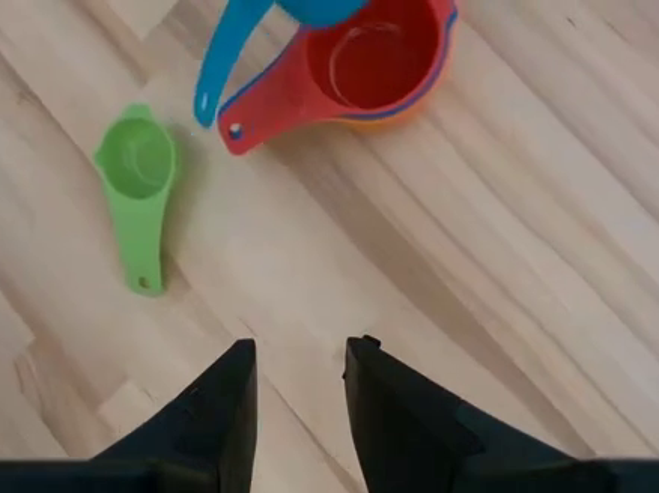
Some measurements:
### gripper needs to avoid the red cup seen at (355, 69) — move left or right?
left

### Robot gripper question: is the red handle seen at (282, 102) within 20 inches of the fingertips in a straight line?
Yes

